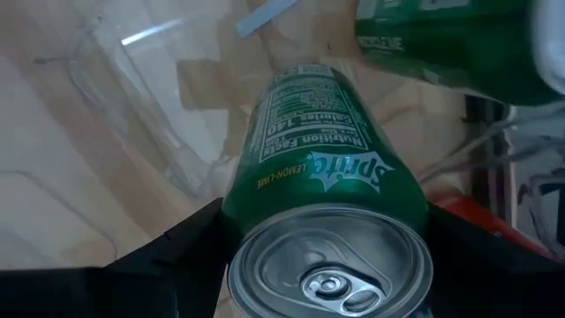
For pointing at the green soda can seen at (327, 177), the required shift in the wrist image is up.
